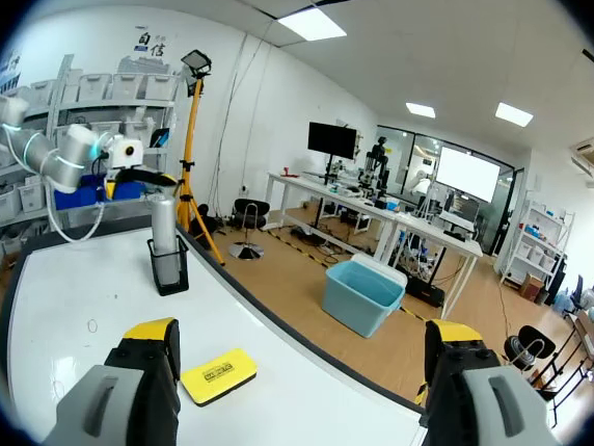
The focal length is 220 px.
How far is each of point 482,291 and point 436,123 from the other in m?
3.981

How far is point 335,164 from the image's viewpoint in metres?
3.328

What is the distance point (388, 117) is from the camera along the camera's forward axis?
16.840ft

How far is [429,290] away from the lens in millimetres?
1909

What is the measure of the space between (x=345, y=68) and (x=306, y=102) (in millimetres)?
929

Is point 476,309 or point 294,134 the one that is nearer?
point 476,309

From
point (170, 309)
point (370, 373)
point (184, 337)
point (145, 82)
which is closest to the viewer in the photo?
point (184, 337)

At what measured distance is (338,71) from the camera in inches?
123.76

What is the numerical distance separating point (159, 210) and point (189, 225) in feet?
5.687

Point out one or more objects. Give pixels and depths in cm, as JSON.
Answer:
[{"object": "eraser", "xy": [219, 376], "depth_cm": 22.6}]

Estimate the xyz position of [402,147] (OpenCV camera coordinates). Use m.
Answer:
(2.764, -2.020, 5.061)

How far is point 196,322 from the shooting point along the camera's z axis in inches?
13.32

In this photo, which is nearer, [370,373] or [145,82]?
[370,373]

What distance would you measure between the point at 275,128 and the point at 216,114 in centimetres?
100.5

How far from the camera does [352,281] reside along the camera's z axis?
1695mm

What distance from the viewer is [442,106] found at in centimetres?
307.8

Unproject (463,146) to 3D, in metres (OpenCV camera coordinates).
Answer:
(4.057, -1.923, 3.971)

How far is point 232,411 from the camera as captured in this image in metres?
0.200
